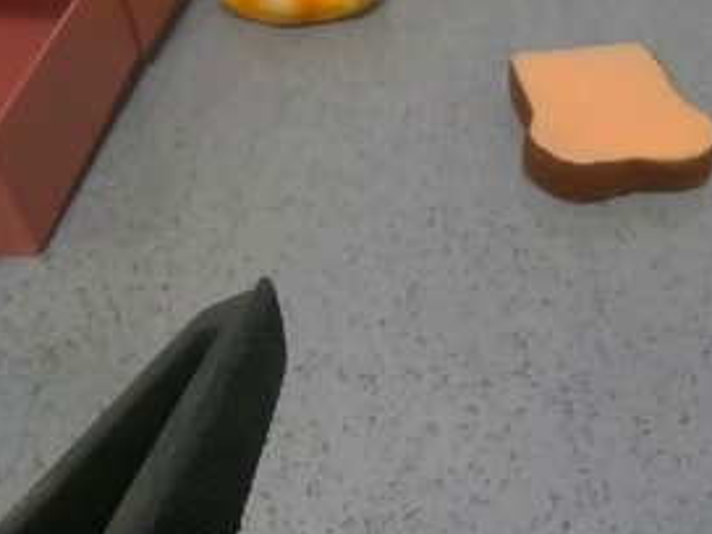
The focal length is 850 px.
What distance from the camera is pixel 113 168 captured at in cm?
45.6

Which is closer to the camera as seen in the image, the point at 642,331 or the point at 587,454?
the point at 587,454

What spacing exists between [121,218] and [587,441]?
243mm

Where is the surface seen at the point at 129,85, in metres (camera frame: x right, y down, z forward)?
(-0.122, -0.100, 0.519)

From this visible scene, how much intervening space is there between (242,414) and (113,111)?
416 millimetres

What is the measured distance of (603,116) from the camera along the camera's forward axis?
1.370 feet

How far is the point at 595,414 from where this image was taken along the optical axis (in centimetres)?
30.7

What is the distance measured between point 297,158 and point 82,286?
0.122m

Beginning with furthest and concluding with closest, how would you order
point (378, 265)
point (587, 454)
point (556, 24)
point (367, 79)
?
point (556, 24) > point (367, 79) > point (378, 265) > point (587, 454)

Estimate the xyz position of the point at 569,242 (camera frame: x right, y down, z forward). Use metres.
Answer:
(0.098, -0.012, 0.382)

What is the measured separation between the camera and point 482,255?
38.0 cm

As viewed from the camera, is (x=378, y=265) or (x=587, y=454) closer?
(x=587, y=454)

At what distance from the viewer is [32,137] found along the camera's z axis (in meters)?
0.404

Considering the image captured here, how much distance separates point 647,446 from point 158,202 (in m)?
0.258

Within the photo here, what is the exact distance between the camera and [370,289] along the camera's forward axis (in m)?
0.371

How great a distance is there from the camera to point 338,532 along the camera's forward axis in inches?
11.14

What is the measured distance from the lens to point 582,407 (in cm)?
31.0

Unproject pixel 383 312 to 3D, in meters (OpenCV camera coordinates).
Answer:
(0.013, 0.019, 0.360)

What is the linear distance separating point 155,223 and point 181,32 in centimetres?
18.8

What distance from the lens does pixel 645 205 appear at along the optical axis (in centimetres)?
39.7

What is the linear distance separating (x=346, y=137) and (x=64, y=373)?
187mm

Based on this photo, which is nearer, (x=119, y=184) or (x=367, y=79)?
(x=119, y=184)

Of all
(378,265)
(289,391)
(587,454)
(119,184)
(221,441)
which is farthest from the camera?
(119,184)
